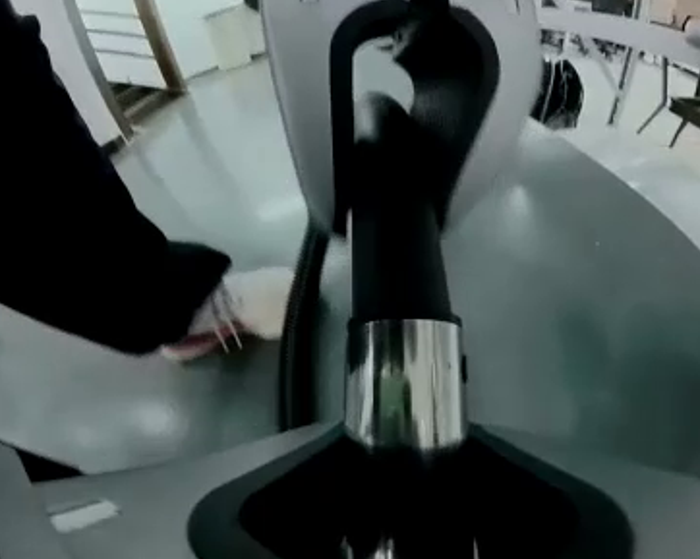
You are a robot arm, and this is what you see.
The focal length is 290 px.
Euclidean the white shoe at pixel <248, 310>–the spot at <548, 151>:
26.8 inches
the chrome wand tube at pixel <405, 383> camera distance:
3.3 inches
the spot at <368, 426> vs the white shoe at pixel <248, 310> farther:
the white shoe at pixel <248, 310>
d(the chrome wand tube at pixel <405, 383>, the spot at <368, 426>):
0.7 inches
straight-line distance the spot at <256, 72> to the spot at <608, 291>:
117.8 inches
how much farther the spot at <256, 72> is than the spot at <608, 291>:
78.9 inches
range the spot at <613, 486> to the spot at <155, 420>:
19.2 inches
